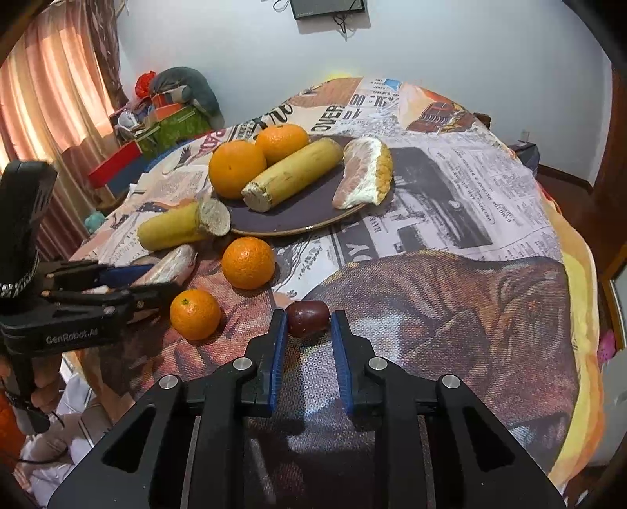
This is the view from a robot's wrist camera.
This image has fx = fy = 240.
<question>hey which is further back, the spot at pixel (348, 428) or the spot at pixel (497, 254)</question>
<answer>spot at pixel (497, 254)</answer>
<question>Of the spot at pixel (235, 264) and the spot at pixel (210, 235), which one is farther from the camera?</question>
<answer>spot at pixel (210, 235)</answer>
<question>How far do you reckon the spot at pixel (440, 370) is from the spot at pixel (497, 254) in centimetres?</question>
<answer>12.2</answer>
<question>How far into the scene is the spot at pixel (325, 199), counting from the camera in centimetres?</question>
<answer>22.2</answer>
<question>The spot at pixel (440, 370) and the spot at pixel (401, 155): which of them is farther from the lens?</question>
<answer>spot at pixel (401, 155)</answer>
